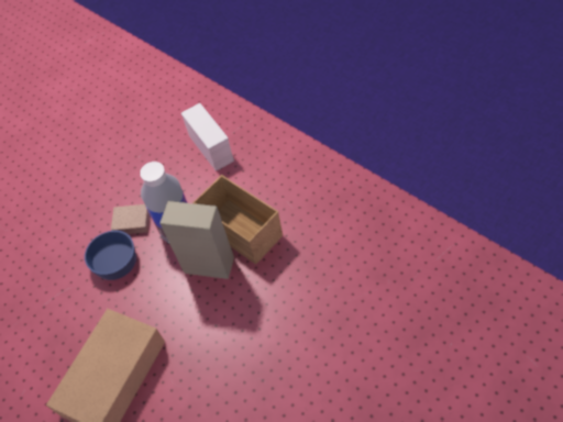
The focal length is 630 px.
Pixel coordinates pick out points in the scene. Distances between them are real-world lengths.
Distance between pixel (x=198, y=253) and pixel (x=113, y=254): 15 cm
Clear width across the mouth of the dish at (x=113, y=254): 7 cm
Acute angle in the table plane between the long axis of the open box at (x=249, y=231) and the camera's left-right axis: 40°
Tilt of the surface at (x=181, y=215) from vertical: 90°
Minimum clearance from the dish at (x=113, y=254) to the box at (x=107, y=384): 6 cm
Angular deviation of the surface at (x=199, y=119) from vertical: 90°
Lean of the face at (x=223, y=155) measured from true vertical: 0°
